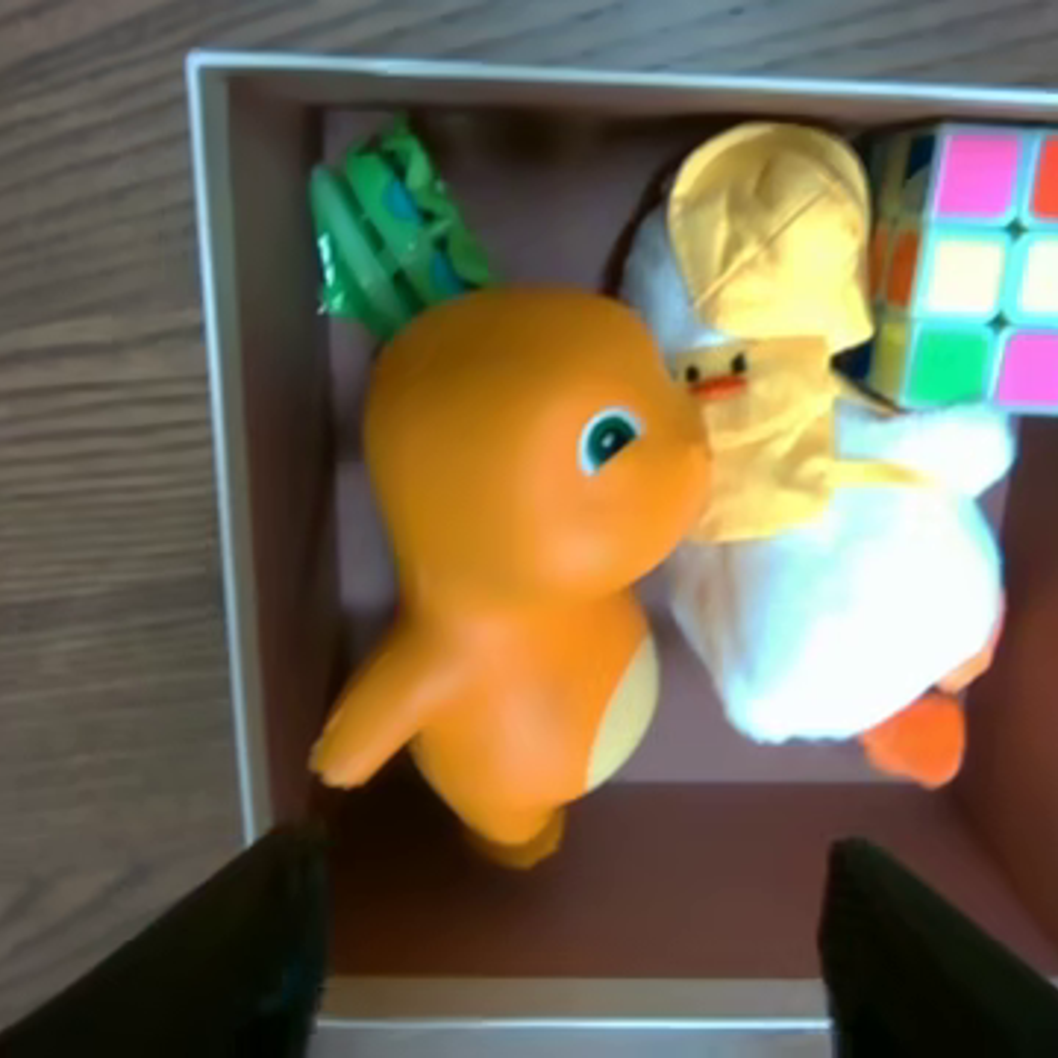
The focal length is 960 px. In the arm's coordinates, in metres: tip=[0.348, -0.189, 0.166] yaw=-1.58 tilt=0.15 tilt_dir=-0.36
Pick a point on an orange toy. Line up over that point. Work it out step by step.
Orange toy: pixel (533, 421)
Spot straight below the gripper: (552, 583)
Gap right in the picture ≈ -0.003 m
Gap up in the picture ≈ 0.029 m
Picture right, in the arm's axes = (cos(yaw), sin(yaw)) = (cos(-1.58), sin(-1.58)) = (-0.009, -1.000)
Picture up, in the arm's axes = (-sin(yaw), cos(yaw)) = (1.000, -0.009)
Move = gap right * picture right + gap up * picture up = -0.003 * (-0.009, -1.000) + 0.029 * (1.000, -0.009) = (0.029, 0.003) m
Target = tip + move = (0.348, -0.189) + (0.029, 0.003) = (0.377, -0.186) m
Distance to move = sqrt(0.029^2 + 0.003^2) = 0.029 m
Lined up to begin with (within 0.02 m)? 0.029 >= 0.02, so no
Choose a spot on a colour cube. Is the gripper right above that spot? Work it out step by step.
Colour cube: pixel (1035, 218)
Spot straight below the gripper: (552, 583)
Gap right in the picture ≈ 0.096 m
Gap up in the picture ≈ 0.062 m
Picture right, in the arm's axes = (cos(yaw), sin(yaw)) = (cos(-1.58), sin(-1.58)) = (-0.009, -1.000)
Picture up, in the arm's axes = (-sin(yaw), cos(yaw)) = (1.000, -0.009)
Move = gap right * picture right + gap up * picture up = 0.096 * (-0.009, -1.000) + 0.062 * (1.000, -0.009) = (0.061, -0.097) m
Target = tip + move = (0.348, -0.189) + (0.061, -0.097) = (0.409, -0.286) m
Distance to move = sqrt(0.061^2 + (-0.097)^2) = 0.115 m
Lined up (within 0.02 m)? 0.115 >= 0.02, so no
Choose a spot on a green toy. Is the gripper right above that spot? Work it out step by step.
Green toy: pixel (404, 254)
Spot straight below the gripper: (552, 583)
Gap right in the picture ≈ -0.029 m
Gap up in the picture ≈ 0.054 m
Picture right, in the arm's axes = (cos(yaw), sin(yaw)) = (cos(-1.58), sin(-1.58)) = (-0.009, -1.000)
Picture up, in the arm's axes = (-sin(yaw), cos(yaw)) = (1.000, -0.009)
Move = gap right * picture right + gap up * picture up = -0.029 * (-0.009, -1.000) + 0.054 * (1.000, -0.009) = (0.054, 0.029) m
Target = tip + move = (0.348, -0.189) + (0.054, 0.029) = (0.402, -0.160) m
Distance to move = sqrt(0.054^2 + 0.029^2) = 0.061 m
Lined up (within 0.02 m)? 0.061 >= 0.02, so no
